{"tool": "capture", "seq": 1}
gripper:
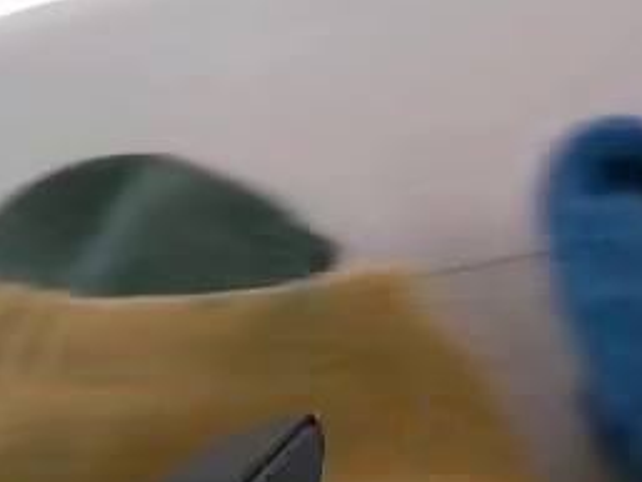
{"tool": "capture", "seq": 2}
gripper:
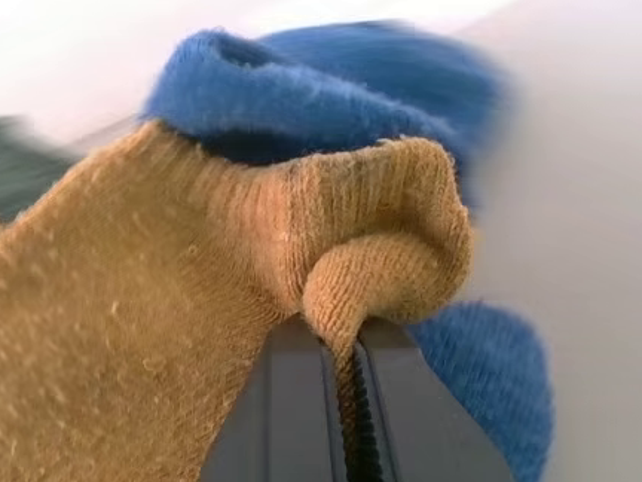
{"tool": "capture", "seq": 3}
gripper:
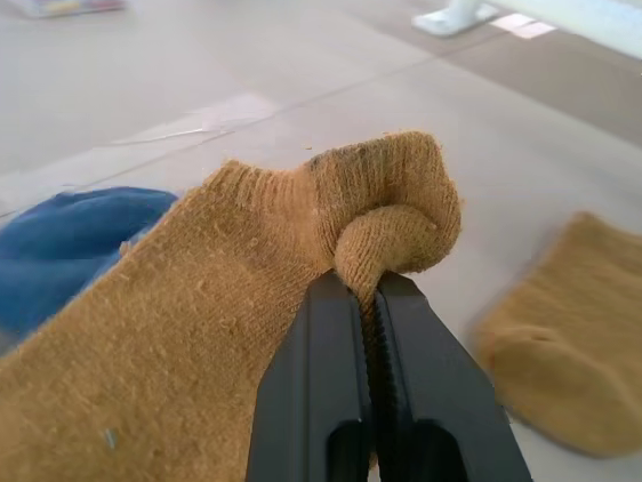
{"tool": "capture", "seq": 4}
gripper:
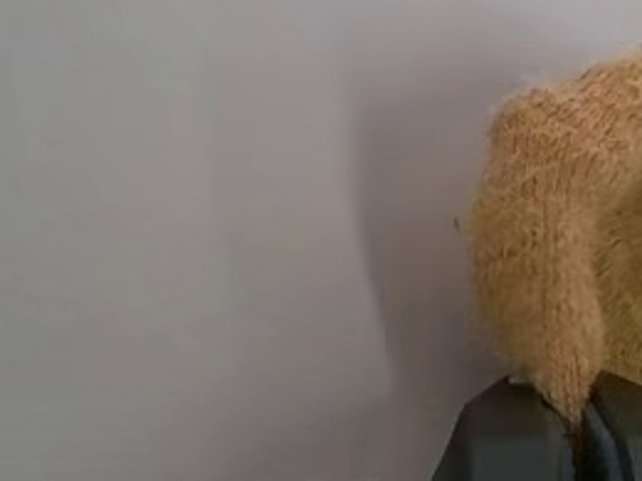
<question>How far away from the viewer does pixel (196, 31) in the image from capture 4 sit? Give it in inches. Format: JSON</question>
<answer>{"result_in": 4.2}</answer>
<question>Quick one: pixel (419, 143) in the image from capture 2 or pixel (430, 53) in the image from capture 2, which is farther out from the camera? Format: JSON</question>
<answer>{"result": "pixel (430, 53) in the image from capture 2"}</answer>
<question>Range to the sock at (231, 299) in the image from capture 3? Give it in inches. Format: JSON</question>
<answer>{"result_in": 4.0}</answer>
